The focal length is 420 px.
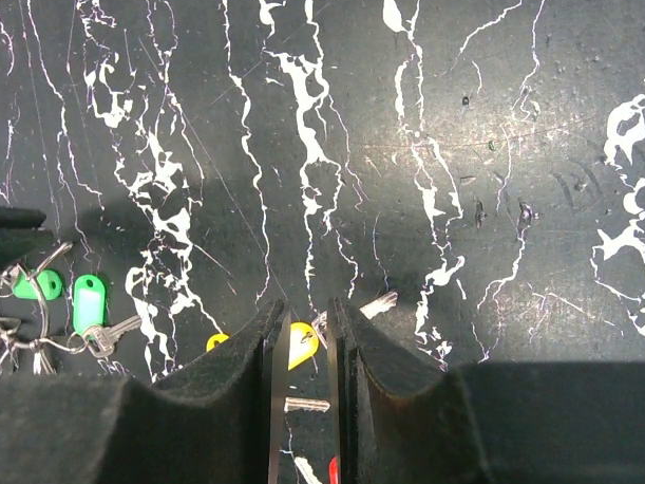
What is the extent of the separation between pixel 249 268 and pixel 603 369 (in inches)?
8.96

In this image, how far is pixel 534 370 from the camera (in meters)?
0.03

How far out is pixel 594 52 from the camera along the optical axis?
19.1cm

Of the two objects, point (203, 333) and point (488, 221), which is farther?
point (203, 333)

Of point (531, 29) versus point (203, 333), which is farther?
point (203, 333)

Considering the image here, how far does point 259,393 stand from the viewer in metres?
0.09

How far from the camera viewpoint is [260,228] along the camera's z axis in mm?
246

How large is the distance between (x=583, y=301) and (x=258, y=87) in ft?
0.67

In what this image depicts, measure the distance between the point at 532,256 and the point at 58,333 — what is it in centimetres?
32.0

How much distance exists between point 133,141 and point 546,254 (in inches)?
9.80

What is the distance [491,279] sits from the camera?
0.21m

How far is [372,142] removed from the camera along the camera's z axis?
0.22 meters

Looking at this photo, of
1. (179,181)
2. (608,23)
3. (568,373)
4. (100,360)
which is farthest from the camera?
(100,360)

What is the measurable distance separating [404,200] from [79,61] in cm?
22.8

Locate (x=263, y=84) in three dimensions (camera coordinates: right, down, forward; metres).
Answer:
(-0.034, -0.089, 0.236)

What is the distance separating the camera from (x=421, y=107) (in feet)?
0.70

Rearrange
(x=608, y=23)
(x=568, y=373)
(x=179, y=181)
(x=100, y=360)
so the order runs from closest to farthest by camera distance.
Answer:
(x=568, y=373) → (x=608, y=23) → (x=179, y=181) → (x=100, y=360)

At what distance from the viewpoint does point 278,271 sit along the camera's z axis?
246 millimetres

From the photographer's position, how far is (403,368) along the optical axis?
0.08 meters

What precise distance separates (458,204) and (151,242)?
191mm

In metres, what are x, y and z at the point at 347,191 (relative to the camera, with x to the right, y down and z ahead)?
(0.014, -0.027, 0.229)

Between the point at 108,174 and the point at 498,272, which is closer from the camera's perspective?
the point at 498,272

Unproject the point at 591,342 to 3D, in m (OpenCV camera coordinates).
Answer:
(0.133, 0.050, 0.204)
